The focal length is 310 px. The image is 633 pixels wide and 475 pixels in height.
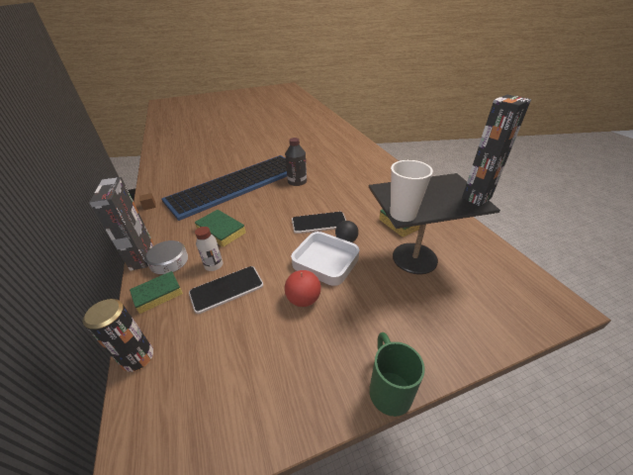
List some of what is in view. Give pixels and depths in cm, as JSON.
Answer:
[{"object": "sponge", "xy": [222, 227], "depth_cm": 77.4}, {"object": "can", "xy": [166, 256], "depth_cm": 68.4}, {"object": "phone", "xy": [225, 289], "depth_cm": 64.1}, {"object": "cup", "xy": [407, 188], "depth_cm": 48.8}]

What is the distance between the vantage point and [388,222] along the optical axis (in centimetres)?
79.4

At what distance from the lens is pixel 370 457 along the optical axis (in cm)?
119.6

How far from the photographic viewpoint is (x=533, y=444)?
1215 millimetres

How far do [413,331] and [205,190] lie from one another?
0.712 metres

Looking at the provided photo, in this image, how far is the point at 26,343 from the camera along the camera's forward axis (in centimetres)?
81.2

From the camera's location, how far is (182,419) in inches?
18.09

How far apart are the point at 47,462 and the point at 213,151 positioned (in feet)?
3.391

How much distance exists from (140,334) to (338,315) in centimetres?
34.4

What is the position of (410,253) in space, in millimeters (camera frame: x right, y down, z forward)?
(219, 38, 710)

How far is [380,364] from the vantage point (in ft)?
1.555

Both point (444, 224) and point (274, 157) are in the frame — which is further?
point (274, 157)

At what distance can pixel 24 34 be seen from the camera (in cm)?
123.2

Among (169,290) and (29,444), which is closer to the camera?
(169,290)

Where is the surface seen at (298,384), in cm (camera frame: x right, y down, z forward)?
(-3.0, 23.7, 49.4)

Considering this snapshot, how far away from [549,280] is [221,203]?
33.01 inches

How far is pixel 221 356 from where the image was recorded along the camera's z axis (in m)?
0.535

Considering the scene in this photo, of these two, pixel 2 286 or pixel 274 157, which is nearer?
pixel 2 286
